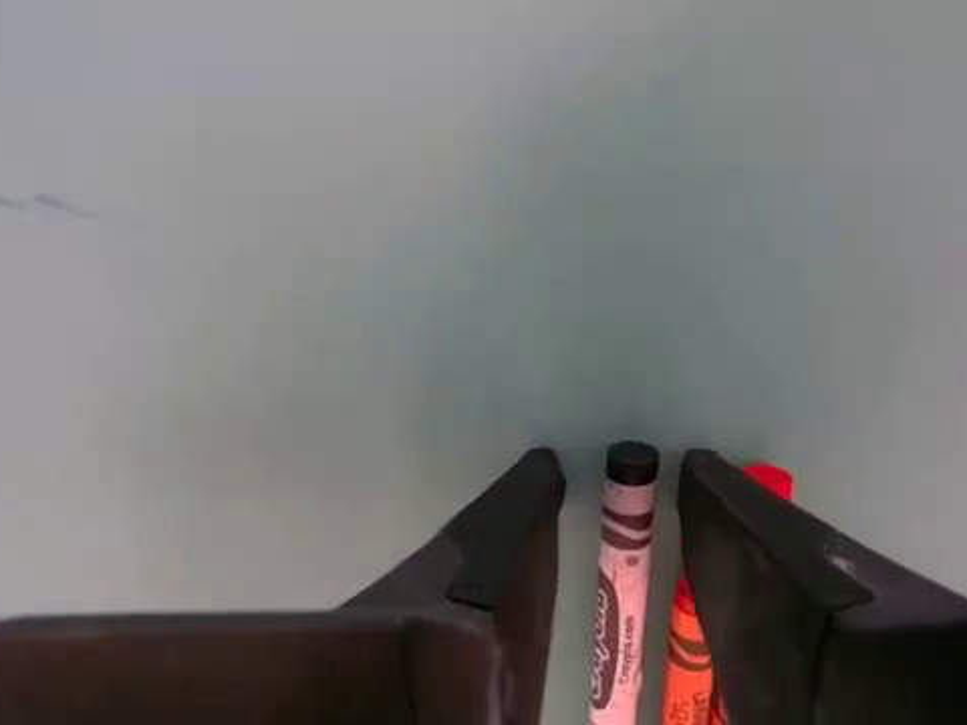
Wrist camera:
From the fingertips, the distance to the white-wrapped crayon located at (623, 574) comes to 1.5 cm.
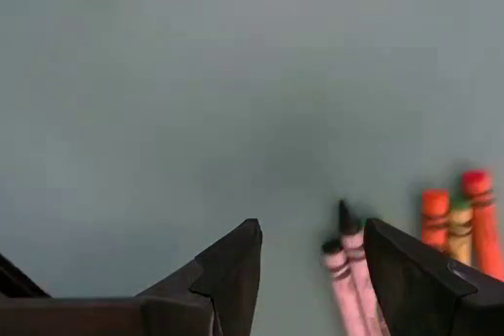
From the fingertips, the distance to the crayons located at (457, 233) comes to 6.6 cm.
